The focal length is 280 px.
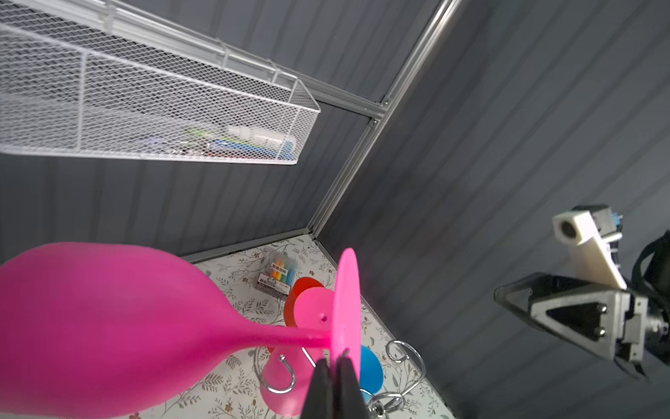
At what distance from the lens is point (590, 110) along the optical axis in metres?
0.58

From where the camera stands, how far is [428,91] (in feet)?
2.56

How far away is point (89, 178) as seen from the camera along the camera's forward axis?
0.44 metres

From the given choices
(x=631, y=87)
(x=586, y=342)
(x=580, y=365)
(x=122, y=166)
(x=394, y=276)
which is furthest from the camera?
(x=394, y=276)

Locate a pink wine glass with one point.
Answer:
(79, 331)

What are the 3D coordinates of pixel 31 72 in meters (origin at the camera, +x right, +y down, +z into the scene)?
(-0.250, -0.105, 0.232)

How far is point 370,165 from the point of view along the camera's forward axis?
2.987 ft

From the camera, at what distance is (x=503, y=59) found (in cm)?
66.8

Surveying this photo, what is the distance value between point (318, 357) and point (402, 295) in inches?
22.78

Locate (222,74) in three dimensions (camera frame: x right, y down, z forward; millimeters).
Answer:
(-174, -195, 439)

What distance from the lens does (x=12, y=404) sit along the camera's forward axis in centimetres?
11.5

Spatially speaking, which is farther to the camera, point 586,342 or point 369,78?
point 369,78

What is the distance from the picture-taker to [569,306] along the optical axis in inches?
12.23

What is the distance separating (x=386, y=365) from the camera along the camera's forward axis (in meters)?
0.75

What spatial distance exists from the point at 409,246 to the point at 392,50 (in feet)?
1.64

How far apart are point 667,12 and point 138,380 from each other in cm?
87.5

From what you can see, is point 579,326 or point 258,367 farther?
point 258,367

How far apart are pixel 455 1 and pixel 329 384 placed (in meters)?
0.87
